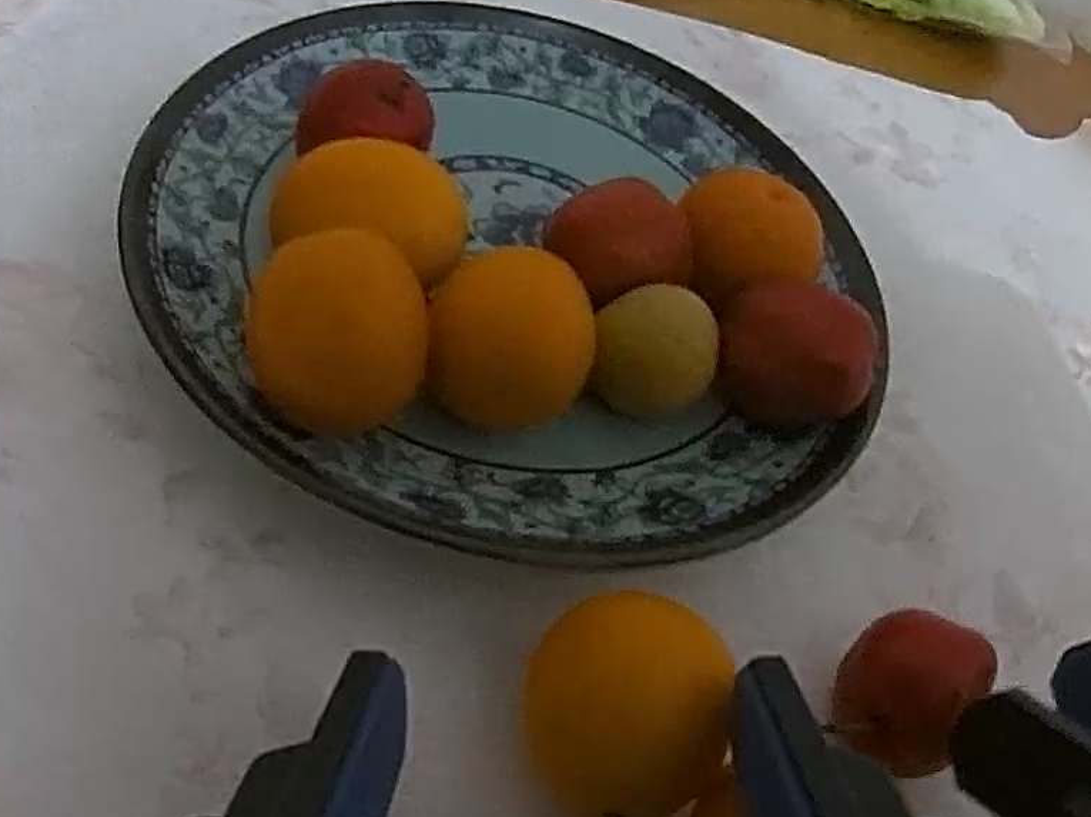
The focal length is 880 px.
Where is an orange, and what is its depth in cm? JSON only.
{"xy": [331, 324], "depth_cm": 13.4}
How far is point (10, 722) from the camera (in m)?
0.115
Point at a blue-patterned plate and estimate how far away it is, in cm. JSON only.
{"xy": [545, 106], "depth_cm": 23.4}
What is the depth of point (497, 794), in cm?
13.4
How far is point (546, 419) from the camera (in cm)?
15.8
